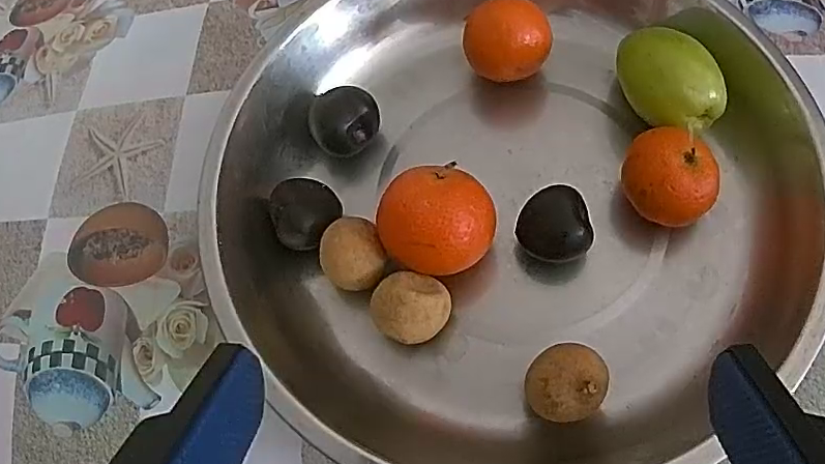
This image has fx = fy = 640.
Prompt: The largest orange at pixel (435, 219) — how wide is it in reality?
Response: My estimate is 39 mm.

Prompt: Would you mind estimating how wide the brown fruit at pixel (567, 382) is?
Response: That'd be about 26 mm.

